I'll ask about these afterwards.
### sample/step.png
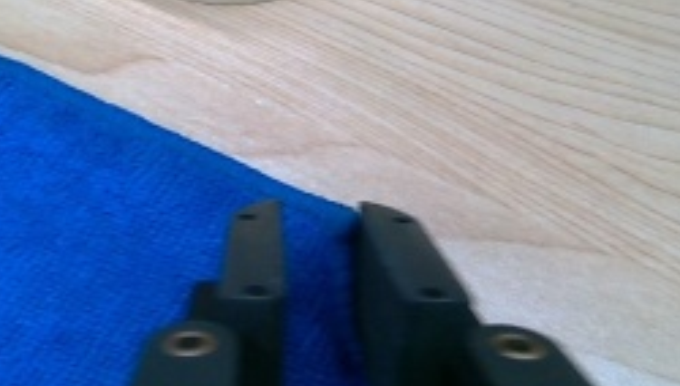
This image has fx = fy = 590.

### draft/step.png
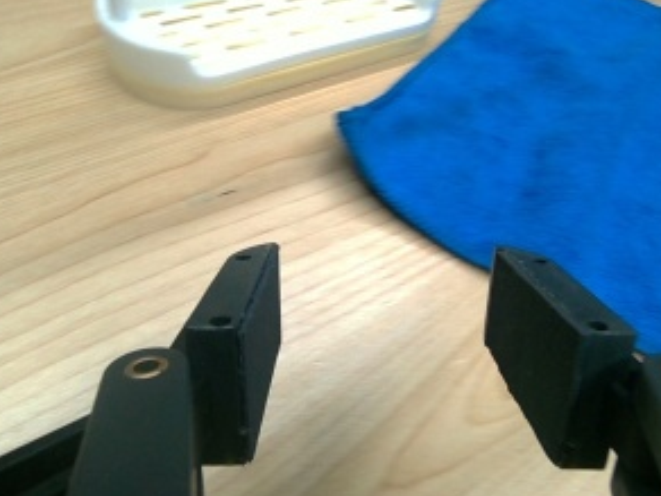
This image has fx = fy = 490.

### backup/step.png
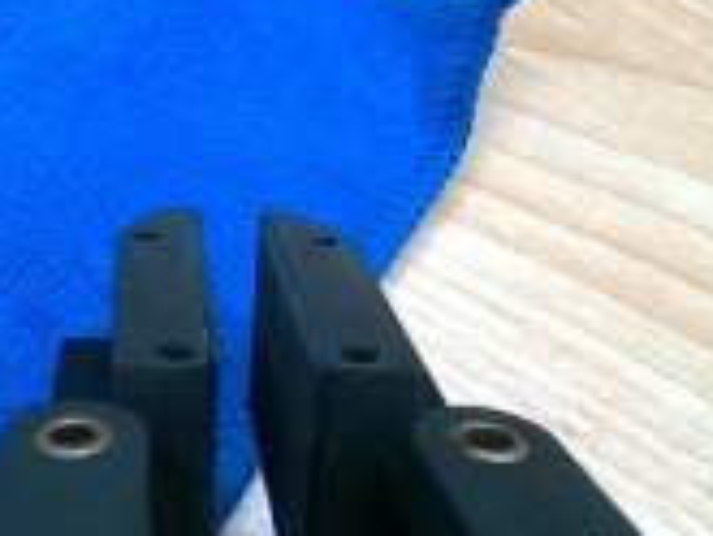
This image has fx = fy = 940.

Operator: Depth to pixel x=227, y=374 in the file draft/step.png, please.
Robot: 0.072 metres.
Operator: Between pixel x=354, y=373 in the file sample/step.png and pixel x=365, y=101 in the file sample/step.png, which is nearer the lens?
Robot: Pixel x=354, y=373 in the file sample/step.png.
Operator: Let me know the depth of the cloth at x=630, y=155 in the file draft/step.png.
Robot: 0.235 metres.
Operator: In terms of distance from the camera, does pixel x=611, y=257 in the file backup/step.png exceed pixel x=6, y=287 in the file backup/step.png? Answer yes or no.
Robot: Yes.
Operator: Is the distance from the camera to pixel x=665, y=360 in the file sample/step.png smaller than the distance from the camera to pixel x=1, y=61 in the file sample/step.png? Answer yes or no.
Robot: Yes.
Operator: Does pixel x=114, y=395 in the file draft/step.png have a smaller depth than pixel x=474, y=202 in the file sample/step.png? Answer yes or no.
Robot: Yes.
